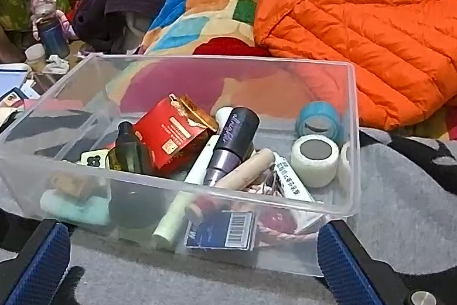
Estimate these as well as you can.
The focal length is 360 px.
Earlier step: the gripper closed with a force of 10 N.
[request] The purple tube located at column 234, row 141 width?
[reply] 1.1 inches
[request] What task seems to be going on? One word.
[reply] Sorting
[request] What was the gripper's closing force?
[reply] 10 N
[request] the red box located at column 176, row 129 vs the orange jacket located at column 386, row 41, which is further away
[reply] The orange jacket
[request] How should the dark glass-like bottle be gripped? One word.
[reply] Gently
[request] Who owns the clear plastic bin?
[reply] I can't tell from the photo who owns it.
